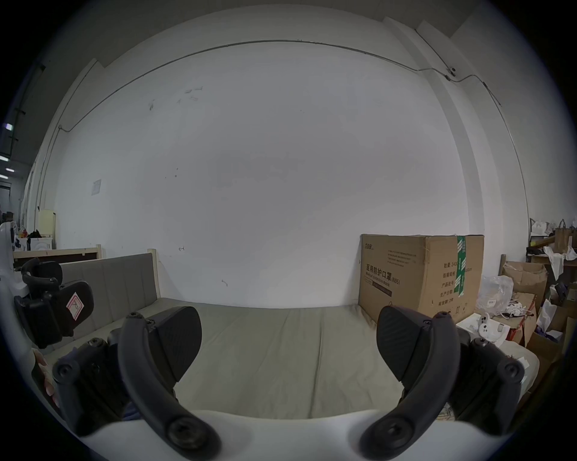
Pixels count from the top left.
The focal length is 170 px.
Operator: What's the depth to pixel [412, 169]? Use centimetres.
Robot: approx. 110.2 centimetres
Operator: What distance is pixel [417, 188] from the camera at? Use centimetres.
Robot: approx. 110.4 centimetres
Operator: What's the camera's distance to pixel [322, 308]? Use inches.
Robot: approx. 41.0 inches
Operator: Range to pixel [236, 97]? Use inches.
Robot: approx. 42.8 inches
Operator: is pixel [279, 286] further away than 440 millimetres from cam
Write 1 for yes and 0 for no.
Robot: 1
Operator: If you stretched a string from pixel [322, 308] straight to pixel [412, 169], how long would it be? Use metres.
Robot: approx. 1.291 metres
